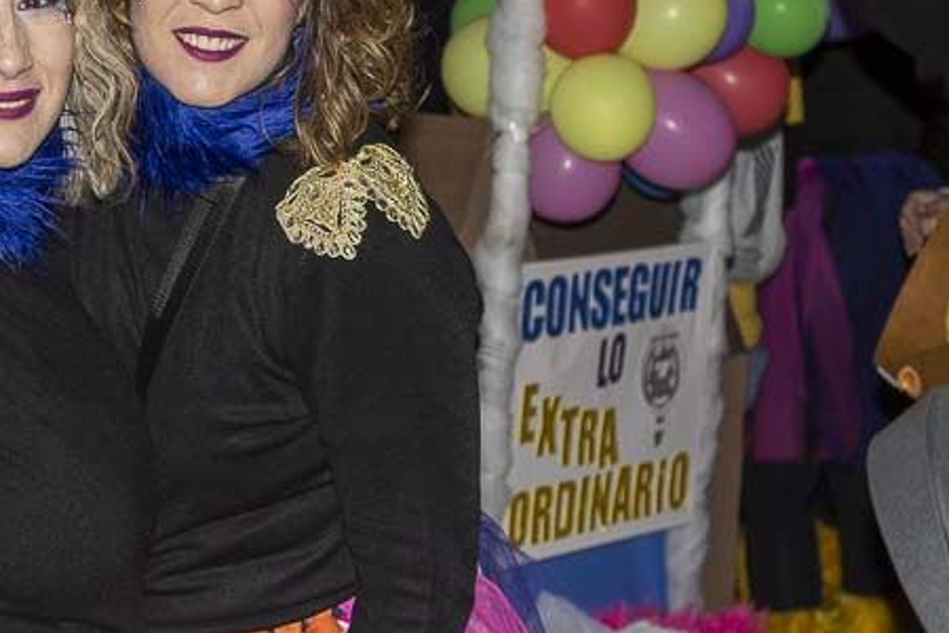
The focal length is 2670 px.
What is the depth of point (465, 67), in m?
5.660
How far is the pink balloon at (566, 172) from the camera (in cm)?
550.0
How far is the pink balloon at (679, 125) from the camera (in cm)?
551.2
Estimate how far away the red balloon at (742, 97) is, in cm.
581.6
